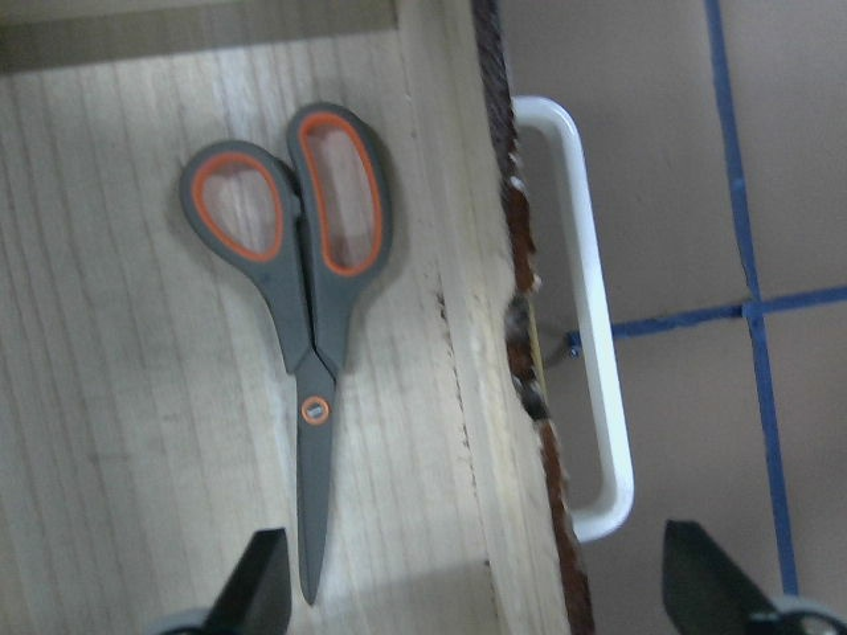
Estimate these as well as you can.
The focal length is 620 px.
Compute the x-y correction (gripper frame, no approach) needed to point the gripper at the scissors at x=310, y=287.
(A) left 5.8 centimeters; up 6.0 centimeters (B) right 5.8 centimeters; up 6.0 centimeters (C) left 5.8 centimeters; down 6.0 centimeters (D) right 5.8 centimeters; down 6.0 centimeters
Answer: A
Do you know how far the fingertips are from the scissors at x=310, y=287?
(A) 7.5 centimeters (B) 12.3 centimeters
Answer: B
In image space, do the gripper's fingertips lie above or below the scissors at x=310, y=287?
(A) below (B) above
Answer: A
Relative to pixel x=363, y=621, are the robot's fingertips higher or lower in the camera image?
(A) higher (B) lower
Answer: A
